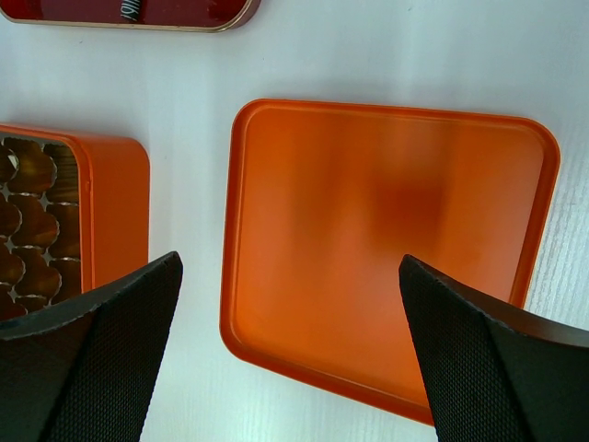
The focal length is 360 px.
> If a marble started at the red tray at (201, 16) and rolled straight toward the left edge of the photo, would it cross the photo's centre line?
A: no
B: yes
A
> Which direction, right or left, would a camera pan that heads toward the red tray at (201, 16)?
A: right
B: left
B
